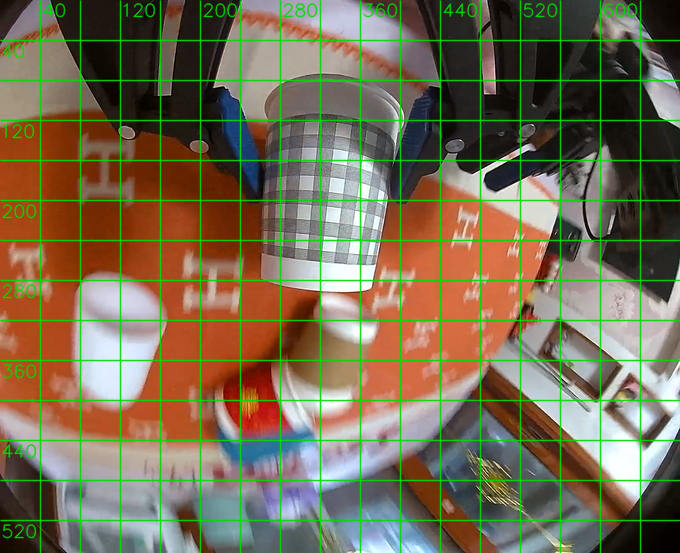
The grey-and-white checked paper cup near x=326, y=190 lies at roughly 0.084 m from the camera.
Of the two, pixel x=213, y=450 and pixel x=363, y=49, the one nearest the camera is pixel x=363, y=49.
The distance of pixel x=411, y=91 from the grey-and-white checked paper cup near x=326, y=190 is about 0.156 m.
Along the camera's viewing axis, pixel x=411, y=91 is 0.169 m out.
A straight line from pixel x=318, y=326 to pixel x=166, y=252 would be 0.118 m long.
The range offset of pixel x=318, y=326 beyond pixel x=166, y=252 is 0.040 m.
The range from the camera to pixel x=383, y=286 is 0.242 m.
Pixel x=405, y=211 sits 0.215 m from the camera.
